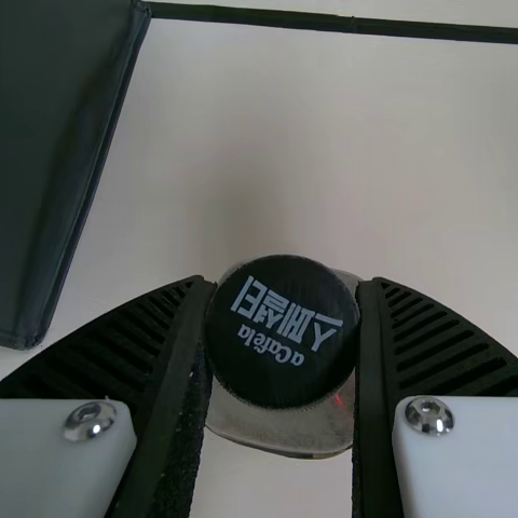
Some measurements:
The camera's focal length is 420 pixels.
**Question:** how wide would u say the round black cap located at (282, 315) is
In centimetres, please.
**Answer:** Approximately 3.8 cm

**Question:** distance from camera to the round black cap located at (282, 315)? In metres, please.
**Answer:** Approximately 0.104 m

